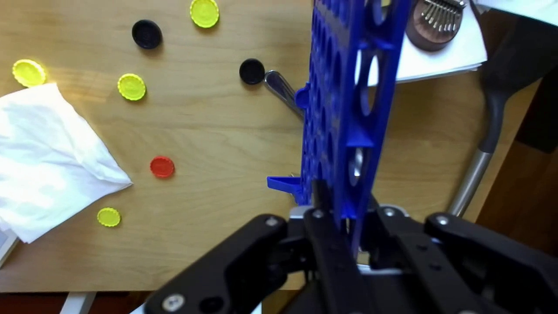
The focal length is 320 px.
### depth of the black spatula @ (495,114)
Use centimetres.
42.9 cm

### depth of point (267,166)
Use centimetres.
46.3 cm

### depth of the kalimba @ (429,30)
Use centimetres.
32.6 cm

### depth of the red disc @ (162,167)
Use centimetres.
44.6 cm

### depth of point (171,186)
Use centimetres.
46.4 cm

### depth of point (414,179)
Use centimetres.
49.0 cm

